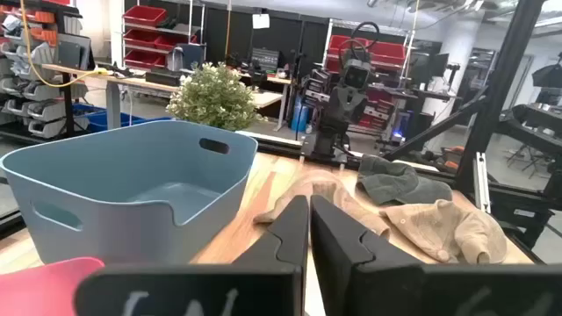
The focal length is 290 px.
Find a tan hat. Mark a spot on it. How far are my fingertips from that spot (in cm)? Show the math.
Where the fingertips would meet: at (309, 210), depth ≈ 11.0 cm
Tan hat: at (457, 233), depth ≈ 44.9 cm
Forward = object depth - fingertip depth = 44.9 - 11.0 = 33.9 cm
Right of the fingertips ≈ 26.8 cm
Down from the fingertips ≈ 9.8 cm
Distance = √(forward² + right² + down²) = √(33.9² + 26.8² + 9.8²) = 44.3 cm
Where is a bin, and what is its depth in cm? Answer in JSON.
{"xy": [145, 193], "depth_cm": 46.0}
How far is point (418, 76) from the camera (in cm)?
384.1
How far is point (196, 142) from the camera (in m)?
0.486
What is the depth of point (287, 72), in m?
4.167
